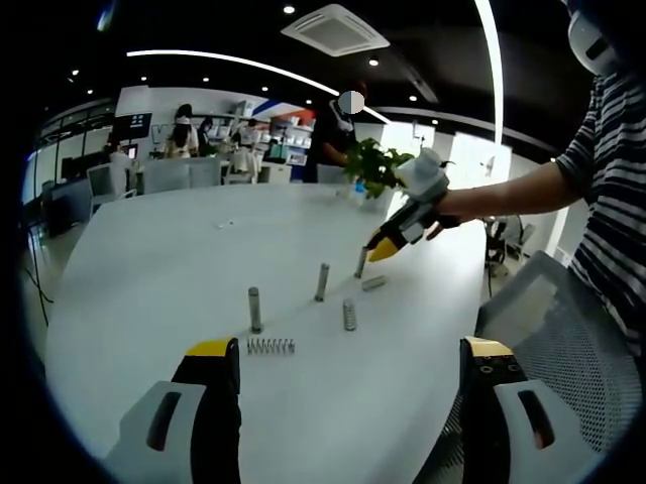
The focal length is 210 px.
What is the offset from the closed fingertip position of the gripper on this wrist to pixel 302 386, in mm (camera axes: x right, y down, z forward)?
(-40, 75, 57)

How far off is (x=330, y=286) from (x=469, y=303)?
283 mm

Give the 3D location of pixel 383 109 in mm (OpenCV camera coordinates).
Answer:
(993, -3225, 4128)

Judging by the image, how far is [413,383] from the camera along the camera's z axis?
191 mm

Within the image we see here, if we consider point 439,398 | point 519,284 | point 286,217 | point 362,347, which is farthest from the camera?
point 286,217

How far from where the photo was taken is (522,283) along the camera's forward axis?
0.276 m

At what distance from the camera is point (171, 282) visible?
25.1cm

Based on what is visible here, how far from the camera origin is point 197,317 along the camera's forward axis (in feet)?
0.701

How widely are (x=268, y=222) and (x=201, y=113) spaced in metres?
4.798

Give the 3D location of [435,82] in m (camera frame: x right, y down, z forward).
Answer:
(1.659, -2.894, 2.595)

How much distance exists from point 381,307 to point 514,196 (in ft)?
0.943

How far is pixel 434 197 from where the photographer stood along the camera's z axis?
11.73 inches

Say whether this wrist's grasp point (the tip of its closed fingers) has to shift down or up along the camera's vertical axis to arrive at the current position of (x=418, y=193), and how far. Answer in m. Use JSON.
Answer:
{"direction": "up", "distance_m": 0.141}

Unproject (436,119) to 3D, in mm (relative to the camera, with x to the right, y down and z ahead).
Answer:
(2114, -2829, 3719)

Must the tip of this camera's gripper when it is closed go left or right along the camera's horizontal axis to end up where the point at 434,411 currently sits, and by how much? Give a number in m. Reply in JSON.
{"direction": "right", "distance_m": 0.093}

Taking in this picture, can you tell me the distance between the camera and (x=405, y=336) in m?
0.264

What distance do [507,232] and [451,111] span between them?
2.586 meters

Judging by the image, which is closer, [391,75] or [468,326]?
[468,326]

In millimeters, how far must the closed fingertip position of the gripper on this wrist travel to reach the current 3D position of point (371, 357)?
132

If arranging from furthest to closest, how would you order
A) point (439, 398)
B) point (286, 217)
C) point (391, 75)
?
point (391, 75) → point (286, 217) → point (439, 398)

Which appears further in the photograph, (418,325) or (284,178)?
(284,178)

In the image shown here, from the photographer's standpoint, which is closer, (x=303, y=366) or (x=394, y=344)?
(x=303, y=366)

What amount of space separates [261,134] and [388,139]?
2.963m

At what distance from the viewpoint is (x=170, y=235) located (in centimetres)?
38.5

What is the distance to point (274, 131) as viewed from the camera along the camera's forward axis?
3512 mm

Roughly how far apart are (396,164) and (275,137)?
3608 mm

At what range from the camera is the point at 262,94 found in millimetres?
3780
